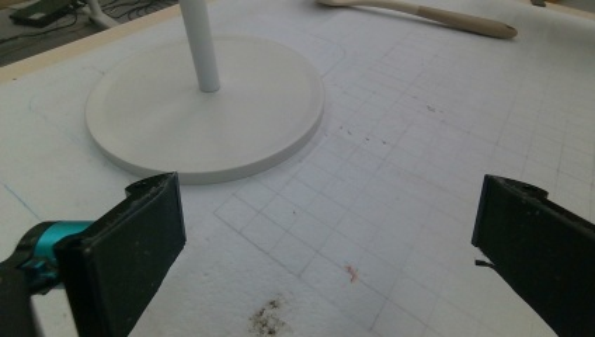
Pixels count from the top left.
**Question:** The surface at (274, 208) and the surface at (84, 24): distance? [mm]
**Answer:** 2135 mm.

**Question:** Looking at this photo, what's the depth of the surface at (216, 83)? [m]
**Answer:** 0.278 m.

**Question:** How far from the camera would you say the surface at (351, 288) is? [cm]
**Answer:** 17.7 cm.

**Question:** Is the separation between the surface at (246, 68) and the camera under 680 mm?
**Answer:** Yes.

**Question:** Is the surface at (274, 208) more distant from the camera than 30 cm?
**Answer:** No.

